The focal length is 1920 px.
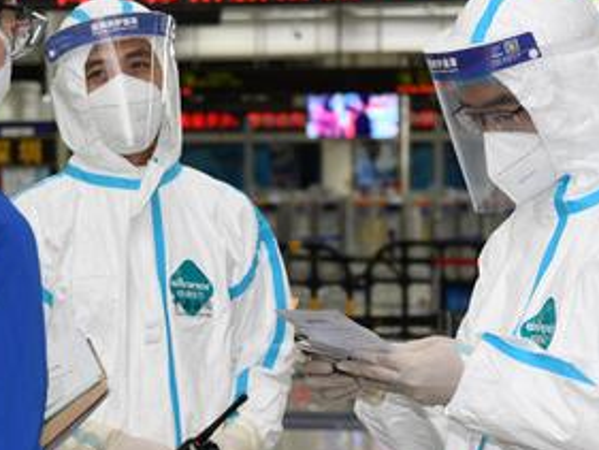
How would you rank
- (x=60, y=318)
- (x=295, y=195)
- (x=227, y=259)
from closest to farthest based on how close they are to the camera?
(x=60, y=318) < (x=227, y=259) < (x=295, y=195)

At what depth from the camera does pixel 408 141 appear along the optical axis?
83.0ft

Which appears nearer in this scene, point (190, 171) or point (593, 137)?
point (593, 137)

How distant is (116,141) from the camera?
3.78 metres

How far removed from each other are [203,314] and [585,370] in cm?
126

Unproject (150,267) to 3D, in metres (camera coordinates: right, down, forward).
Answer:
(-0.29, 0.08, 3.69)

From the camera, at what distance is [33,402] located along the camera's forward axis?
6.31ft

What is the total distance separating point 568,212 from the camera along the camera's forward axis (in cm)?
276

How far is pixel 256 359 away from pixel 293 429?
813cm

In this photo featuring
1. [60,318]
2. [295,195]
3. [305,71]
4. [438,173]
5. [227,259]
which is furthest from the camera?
[438,173]

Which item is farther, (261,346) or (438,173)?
(438,173)

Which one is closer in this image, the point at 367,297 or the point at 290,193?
the point at 367,297

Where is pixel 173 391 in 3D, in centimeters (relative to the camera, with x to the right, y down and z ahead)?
(-24, 32, 364)

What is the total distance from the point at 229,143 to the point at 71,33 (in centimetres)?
2510

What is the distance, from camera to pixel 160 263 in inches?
145

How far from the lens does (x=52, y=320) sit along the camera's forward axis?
2.55m

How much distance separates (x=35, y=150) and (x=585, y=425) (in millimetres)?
19798

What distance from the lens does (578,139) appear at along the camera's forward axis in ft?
9.00

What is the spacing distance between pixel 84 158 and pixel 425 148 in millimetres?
24951

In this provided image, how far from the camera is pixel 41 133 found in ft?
73.7

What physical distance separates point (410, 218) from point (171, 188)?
1847 cm

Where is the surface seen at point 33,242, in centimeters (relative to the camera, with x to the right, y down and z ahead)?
(-28, 2, 198)

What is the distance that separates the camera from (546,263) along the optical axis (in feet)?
9.01
